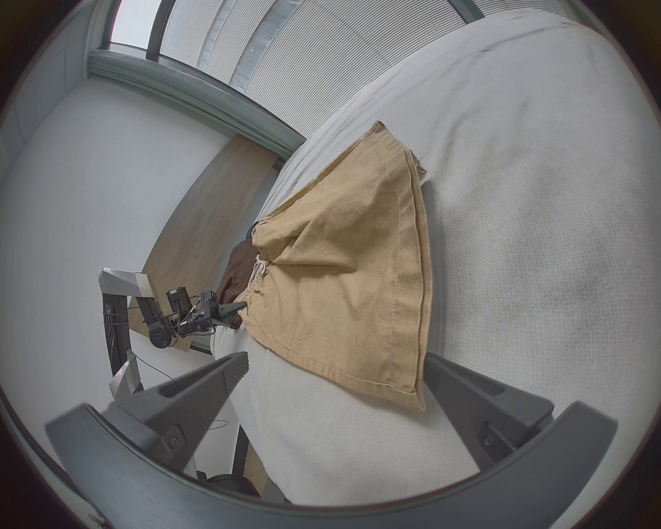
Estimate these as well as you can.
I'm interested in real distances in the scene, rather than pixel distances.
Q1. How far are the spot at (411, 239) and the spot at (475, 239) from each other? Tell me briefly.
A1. My estimate is 2.1 in.

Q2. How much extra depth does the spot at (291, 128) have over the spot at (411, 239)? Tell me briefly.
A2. 39.7 in farther.

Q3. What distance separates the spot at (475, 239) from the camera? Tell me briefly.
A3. Maybe 4.5 in.

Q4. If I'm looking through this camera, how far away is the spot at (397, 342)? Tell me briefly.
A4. Estimated at 4.3 in.

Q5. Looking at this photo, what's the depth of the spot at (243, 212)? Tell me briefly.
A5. I'd estimate 42.8 in.

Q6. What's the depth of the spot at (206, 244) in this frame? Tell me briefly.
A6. Close to 36.0 in.

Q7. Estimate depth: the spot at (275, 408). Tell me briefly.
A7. That's 7.8 in.

